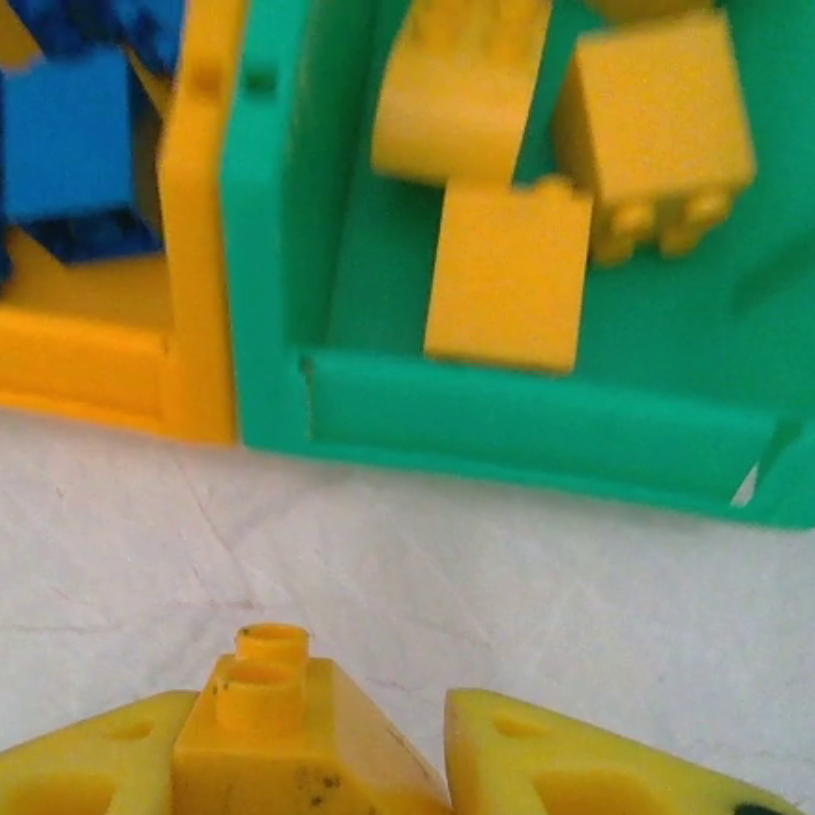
### Which side border of the image, right or left, has less space between it and the blue brick @ (72, 167)?
1: left
2: right
1

### Suppose the image were accidentally flipped horizontally. Would the yellow lego @ (651, 122) then show up to the left or right of the blue brick @ (72, 167)?
1: left
2: right
1

### If each half of the frame held a separate inventory, which half's inventory, right or left, would contain the green container @ (746, 370)?
1: right
2: left
1

